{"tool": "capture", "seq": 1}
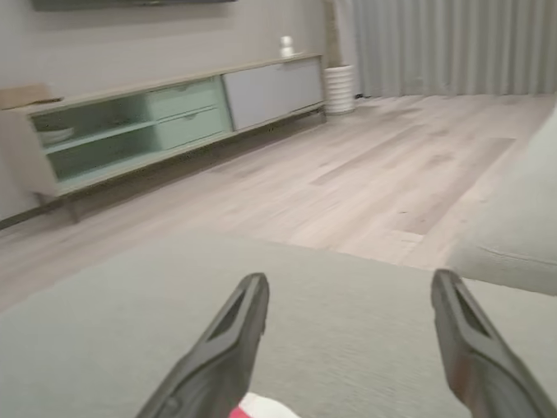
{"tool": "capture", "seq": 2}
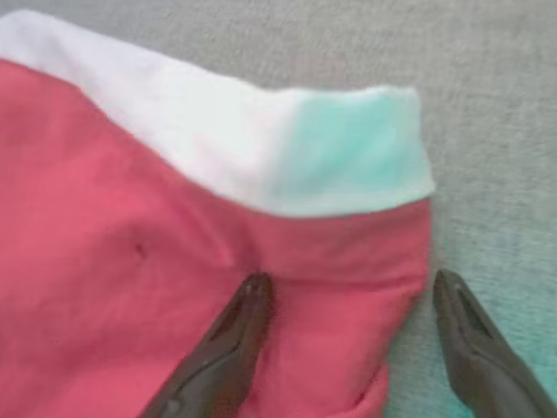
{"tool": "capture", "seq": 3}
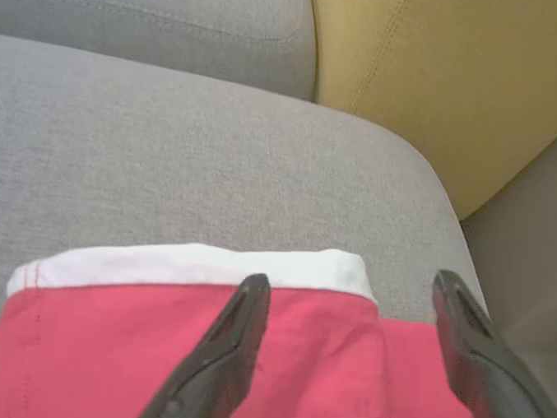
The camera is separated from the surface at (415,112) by 44 centimeters.
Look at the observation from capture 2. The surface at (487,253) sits 9 centimeters from the camera.
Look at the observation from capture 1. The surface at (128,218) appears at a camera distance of 195 centimeters.
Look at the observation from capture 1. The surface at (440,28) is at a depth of 349 centimeters.
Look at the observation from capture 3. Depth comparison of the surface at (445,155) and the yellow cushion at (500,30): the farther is the surface at (445,155).
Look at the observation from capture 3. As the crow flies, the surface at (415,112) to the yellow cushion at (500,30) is 11 centimeters.
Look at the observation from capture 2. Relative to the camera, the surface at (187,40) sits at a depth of 17 centimeters.
